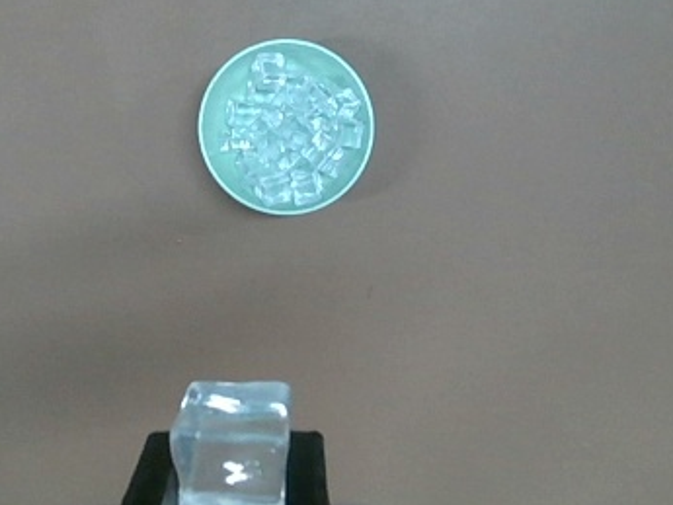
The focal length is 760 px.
Tell me the distance between the camera and the spot at (x=480, y=14). 60.4 cm
i need the depth for the spot at (x=209, y=340) 66.1 cm
Compute the depth of the spot at (x=412, y=57) in camera coordinates. 61.0 cm
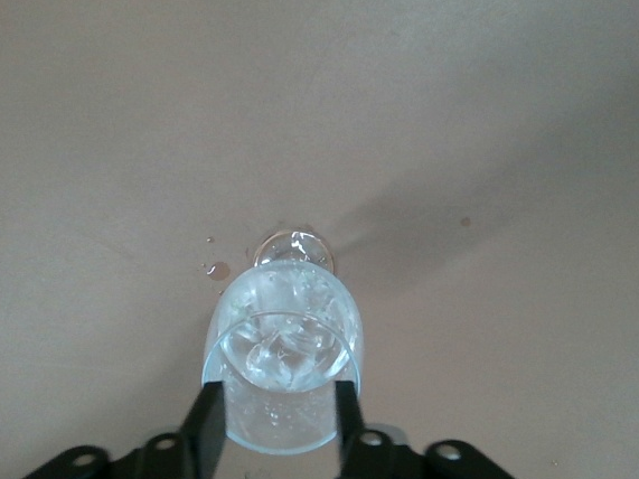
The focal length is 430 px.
Tell me the distance between the camera and the spot at (x=69, y=311). 36.8 cm
i need the depth for the spot at (x=20, y=349) 37.3 cm
Compute the depth of the spot at (x=517, y=167) in camera coordinates. 35.2 cm
